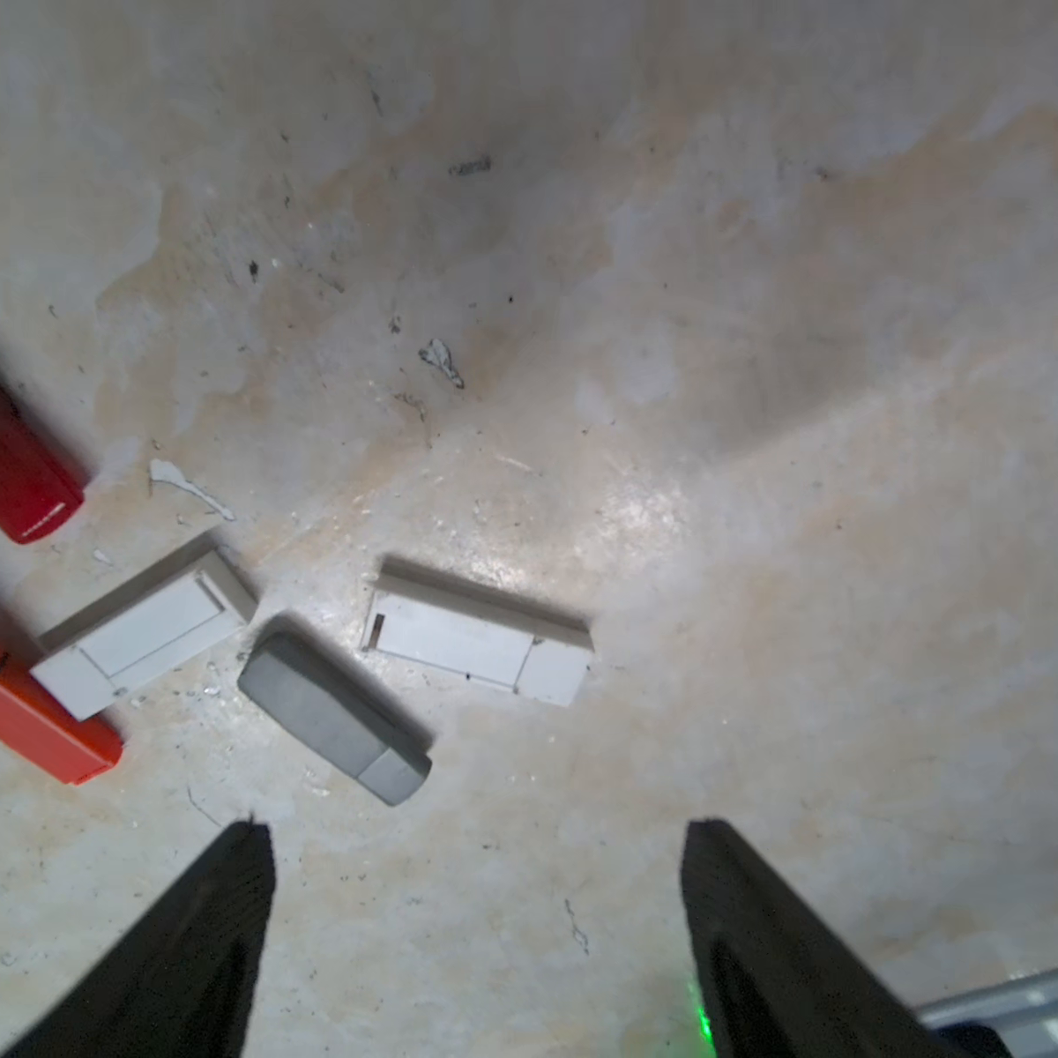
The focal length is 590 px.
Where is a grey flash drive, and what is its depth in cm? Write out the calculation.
Location: (332, 706)
Opposite edges: (254, 650), (418, 787)
Size in pixels = sqrt((418 - 254)**2 + (787 - 650)**2) = 214 px
Real size ~ 5.6 cm
Distance from the camera = focal length * real size / size in pixels = 590 * 5.6 / 214 = 15.4 cm
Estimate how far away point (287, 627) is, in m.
0.151
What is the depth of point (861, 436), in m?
0.130
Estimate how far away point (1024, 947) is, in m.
0.196
